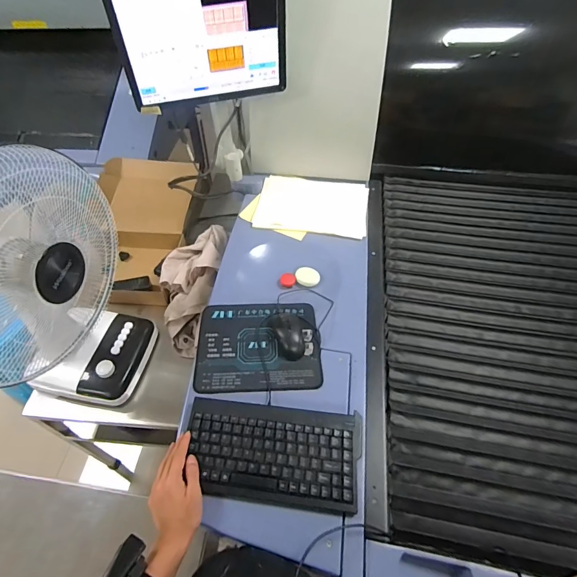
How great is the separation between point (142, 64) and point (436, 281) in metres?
0.844

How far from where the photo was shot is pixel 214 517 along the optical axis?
1.894 feet

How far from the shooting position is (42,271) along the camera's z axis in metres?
0.665

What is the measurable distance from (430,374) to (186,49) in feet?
2.855

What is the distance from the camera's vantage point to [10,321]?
674mm

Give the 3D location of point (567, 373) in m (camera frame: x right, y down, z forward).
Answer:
(0.549, 0.166, 0.774)

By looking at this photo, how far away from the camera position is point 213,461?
0.614 meters

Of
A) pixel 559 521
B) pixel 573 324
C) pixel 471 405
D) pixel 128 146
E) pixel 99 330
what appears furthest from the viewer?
pixel 128 146

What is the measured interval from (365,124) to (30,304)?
946mm

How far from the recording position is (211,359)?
2.464ft

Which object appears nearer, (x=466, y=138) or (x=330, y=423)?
(x=330, y=423)

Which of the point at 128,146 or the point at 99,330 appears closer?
the point at 99,330

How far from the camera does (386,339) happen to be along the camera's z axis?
2.624 feet

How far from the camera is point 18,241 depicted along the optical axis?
2.256ft

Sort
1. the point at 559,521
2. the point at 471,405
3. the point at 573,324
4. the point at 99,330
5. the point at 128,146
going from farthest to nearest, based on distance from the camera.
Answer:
the point at 128,146
the point at 99,330
the point at 573,324
the point at 471,405
the point at 559,521

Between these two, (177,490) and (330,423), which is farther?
(330,423)

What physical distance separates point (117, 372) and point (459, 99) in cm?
159.4

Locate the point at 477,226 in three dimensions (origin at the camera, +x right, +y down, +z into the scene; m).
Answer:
(0.513, -0.172, 1.029)

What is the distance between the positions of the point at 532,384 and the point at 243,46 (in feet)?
3.096

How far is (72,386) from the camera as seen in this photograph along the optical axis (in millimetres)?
938

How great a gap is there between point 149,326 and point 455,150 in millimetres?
1442

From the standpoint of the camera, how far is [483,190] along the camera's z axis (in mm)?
1096

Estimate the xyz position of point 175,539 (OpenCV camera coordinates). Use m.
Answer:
(-0.165, 0.361, 0.530)
